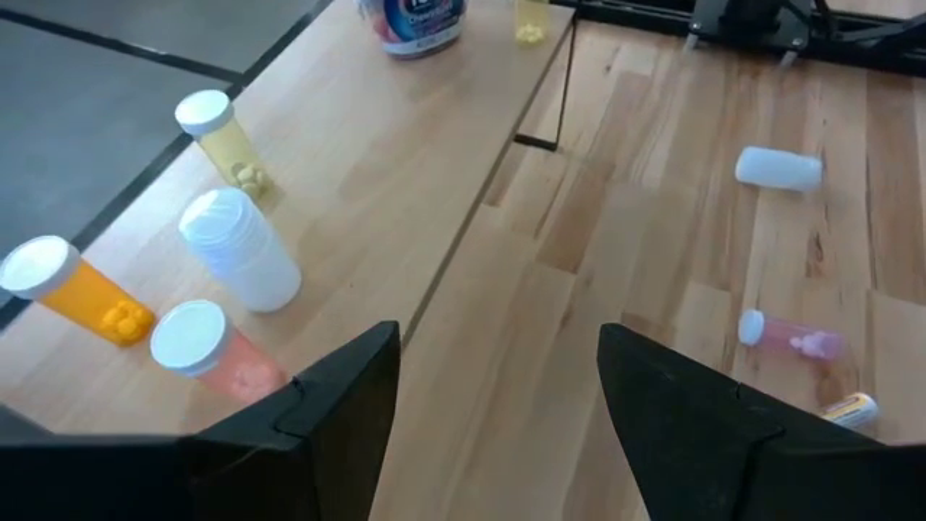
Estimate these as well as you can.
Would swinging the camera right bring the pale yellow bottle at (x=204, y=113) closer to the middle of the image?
No.

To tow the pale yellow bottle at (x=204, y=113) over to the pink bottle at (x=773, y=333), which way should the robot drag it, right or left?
Right.

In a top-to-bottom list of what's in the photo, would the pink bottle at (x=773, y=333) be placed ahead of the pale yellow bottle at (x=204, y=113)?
No.

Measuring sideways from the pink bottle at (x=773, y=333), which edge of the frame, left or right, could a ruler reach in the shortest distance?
Right.

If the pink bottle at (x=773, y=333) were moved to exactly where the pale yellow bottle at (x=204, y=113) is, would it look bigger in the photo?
Yes.

